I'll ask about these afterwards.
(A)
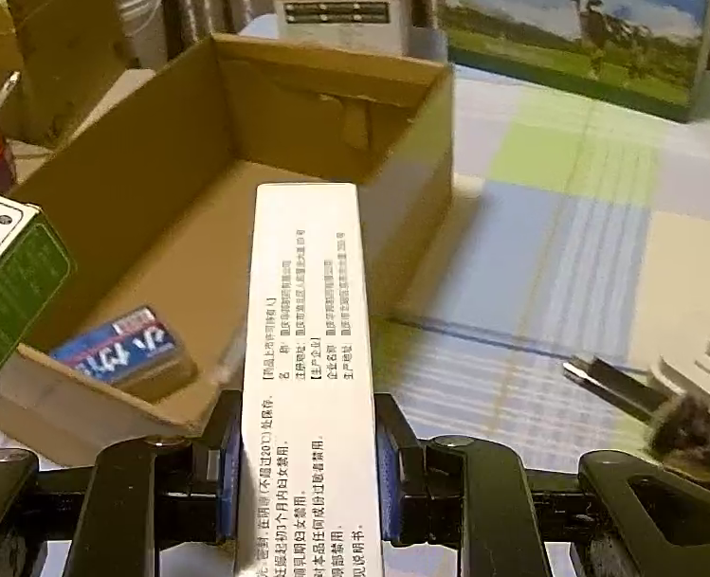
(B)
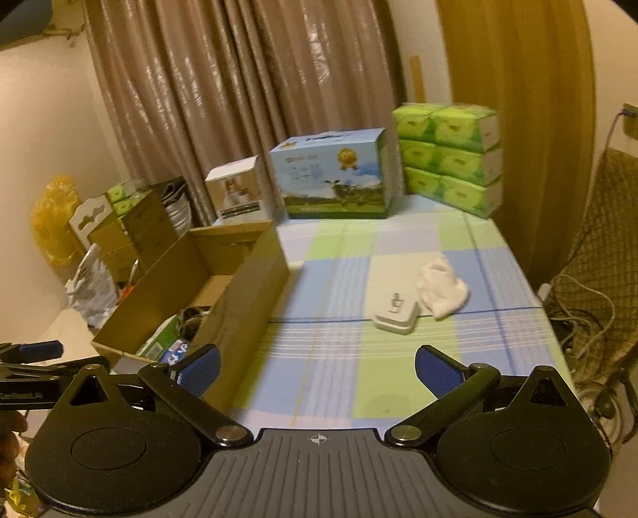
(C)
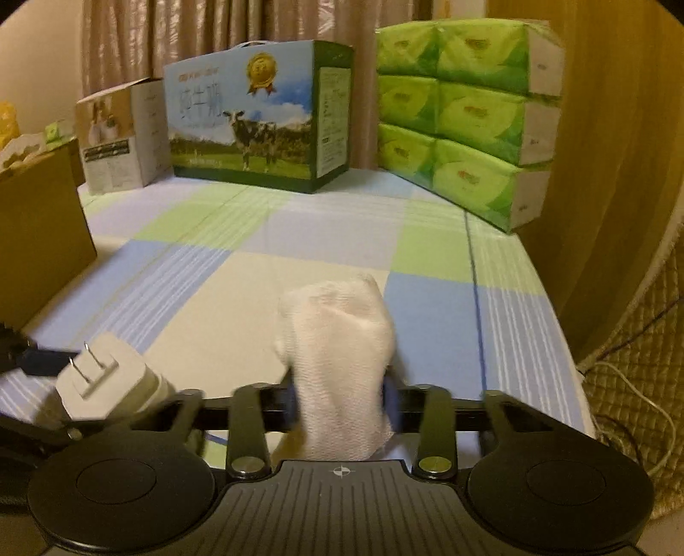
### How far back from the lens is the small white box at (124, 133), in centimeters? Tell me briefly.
Close to 37.5 cm.

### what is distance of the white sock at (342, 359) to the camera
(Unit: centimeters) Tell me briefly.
Around 12.1 cm.

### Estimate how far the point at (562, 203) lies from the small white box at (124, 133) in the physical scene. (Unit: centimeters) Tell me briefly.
That's roughly 74.3 cm.

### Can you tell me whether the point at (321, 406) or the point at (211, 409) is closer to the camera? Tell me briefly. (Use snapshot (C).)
The nearer one is the point at (211, 409).

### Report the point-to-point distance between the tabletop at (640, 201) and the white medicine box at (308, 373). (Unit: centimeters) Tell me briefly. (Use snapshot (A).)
About 51.1 cm apart.

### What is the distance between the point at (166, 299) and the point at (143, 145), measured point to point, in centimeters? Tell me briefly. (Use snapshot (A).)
About 12.1 cm apart.

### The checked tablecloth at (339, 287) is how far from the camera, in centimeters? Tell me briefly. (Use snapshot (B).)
The camera is 55.8 cm from the checked tablecloth at (339, 287).

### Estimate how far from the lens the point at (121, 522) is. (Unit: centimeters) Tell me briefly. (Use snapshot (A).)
It's roughly 7.5 cm from the lens.

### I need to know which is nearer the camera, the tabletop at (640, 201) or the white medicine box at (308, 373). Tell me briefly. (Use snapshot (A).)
The white medicine box is closest.

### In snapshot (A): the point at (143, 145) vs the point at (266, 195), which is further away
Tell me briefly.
The point at (143, 145) is the farther one.

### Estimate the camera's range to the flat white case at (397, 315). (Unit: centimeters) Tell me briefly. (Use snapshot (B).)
I'd say 43.7 cm.

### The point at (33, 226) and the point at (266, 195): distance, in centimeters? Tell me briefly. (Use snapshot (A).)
Just about 8.8 cm.

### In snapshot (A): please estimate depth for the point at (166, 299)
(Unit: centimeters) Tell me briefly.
Somewhere near 52.2 cm.

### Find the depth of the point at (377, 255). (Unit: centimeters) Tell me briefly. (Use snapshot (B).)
Estimated at 61.2 cm.

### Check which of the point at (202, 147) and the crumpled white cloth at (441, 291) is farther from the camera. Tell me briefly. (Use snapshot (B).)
I think the point at (202, 147).

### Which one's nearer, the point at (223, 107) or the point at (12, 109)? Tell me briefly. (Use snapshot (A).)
The point at (223, 107) sits closer.

